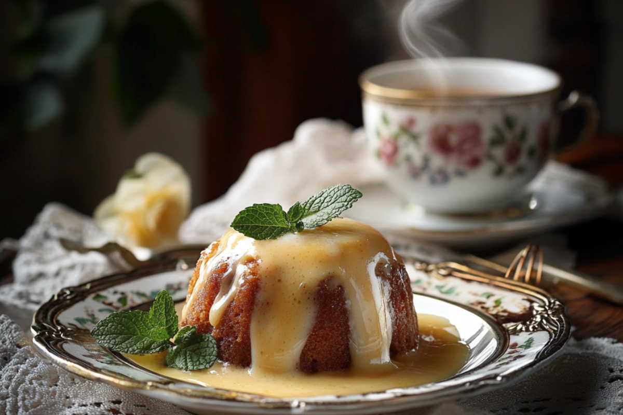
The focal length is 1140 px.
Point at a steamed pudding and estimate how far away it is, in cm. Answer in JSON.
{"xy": [304, 300], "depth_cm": 38.4}
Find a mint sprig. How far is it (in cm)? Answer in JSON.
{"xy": [296, 214], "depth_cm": 40.3}
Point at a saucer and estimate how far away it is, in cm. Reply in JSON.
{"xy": [480, 230], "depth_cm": 53.3}
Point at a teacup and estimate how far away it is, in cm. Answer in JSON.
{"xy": [464, 128], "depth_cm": 55.3}
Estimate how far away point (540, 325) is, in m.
0.391
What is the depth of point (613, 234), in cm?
56.3
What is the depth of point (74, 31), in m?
0.675
